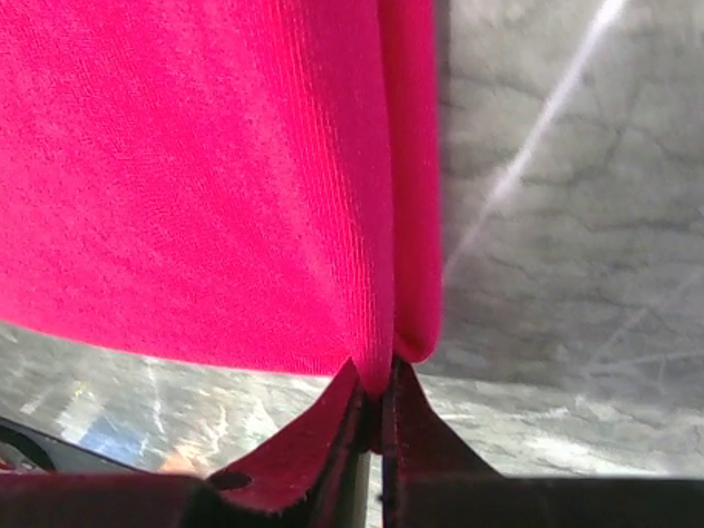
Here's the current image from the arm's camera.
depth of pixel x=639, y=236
Looks like 9.3 cm.
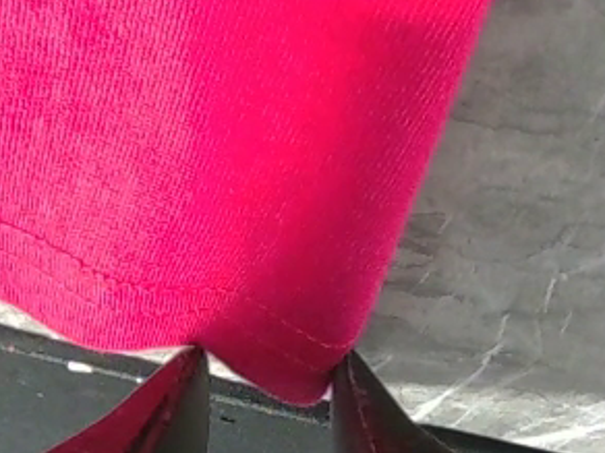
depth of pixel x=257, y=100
Looks like 10.0 cm.
